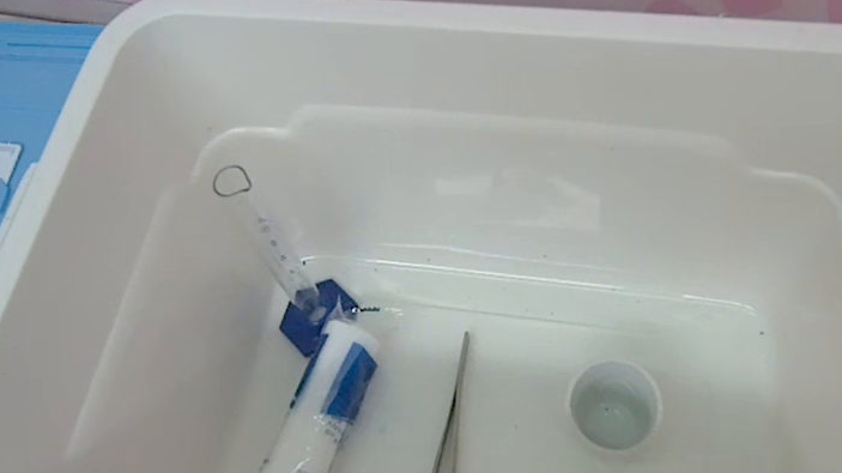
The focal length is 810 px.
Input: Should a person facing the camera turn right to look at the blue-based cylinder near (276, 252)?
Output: Yes
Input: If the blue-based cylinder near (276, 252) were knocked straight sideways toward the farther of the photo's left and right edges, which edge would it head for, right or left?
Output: Right
